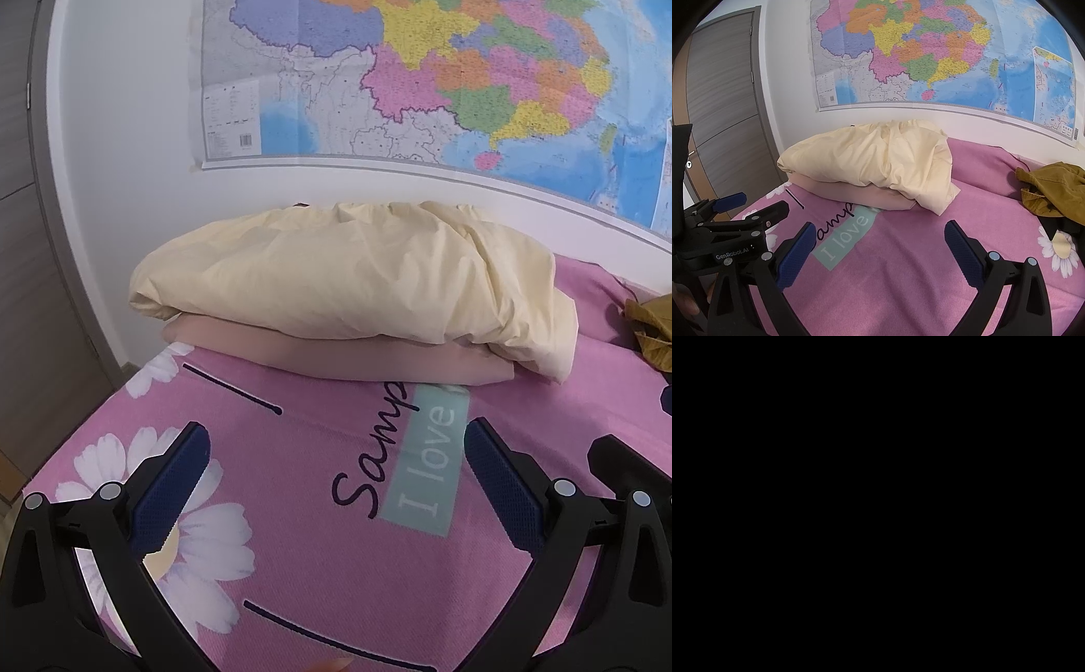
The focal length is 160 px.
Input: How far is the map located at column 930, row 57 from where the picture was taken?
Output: Roughly 285mm
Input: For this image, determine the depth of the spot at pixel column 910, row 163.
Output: Roughly 241mm
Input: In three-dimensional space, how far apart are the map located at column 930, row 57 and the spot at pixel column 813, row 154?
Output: Roughly 354mm
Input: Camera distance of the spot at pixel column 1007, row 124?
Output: Roughly 262mm
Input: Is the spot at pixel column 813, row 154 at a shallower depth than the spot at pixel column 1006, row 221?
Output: No
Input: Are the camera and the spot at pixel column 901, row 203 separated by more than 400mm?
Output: No
